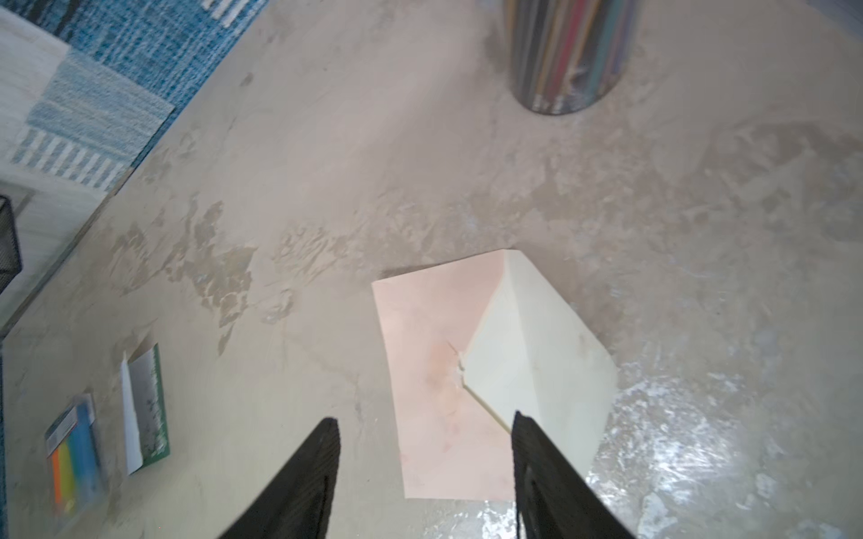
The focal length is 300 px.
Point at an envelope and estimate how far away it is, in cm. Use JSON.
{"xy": [434, 373], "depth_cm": 23.9}
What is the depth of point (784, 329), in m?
0.167
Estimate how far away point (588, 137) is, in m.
0.219
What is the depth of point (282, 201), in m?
0.333
